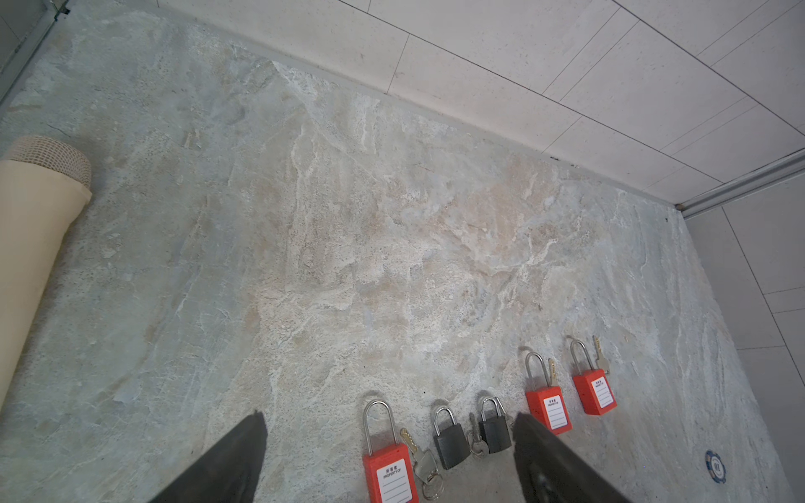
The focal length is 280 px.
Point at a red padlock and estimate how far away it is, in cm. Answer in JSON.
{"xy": [387, 465], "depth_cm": 24.7}
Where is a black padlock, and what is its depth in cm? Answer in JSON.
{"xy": [451, 439], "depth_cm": 28.3}
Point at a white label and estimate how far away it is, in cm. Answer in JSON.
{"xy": [557, 420], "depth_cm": 32.7}
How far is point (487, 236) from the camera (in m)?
0.409
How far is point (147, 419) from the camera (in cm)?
21.4
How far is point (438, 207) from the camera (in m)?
0.393
